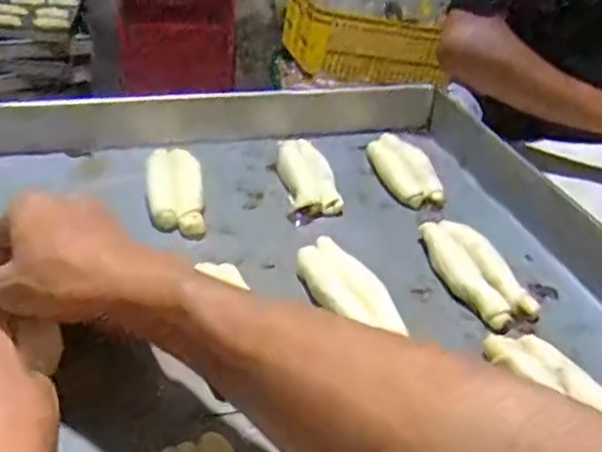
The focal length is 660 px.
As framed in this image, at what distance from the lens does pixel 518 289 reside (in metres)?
0.44

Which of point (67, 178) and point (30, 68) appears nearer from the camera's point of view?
point (67, 178)

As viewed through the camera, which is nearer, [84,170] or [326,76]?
[84,170]

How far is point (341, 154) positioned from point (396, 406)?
379 millimetres

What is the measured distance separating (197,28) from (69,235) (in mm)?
2349

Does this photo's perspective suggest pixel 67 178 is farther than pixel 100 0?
No

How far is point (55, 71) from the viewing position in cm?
189.7

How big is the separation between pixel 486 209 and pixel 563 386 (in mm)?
212

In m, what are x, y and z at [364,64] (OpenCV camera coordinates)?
(0.204, -0.518, 2.141)

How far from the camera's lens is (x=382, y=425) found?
225 mm

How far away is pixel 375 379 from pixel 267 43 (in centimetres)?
243.2

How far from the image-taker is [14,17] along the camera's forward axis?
2.03m

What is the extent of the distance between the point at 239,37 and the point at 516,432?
2.48m

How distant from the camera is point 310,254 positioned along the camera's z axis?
45.2cm

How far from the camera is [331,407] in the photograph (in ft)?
0.78

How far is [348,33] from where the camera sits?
2174 mm

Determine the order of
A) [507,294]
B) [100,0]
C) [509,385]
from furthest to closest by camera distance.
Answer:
[100,0], [507,294], [509,385]

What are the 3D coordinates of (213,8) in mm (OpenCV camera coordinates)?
(-331, -820, 2512)

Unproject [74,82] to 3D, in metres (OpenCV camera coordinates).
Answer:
(-0.656, -0.416, 1.908)

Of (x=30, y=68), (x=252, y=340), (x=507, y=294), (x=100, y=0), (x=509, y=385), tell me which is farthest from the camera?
(x=100, y=0)

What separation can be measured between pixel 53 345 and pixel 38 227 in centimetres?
7.4

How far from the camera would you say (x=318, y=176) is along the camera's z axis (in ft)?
1.73

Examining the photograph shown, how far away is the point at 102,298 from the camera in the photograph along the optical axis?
0.29m
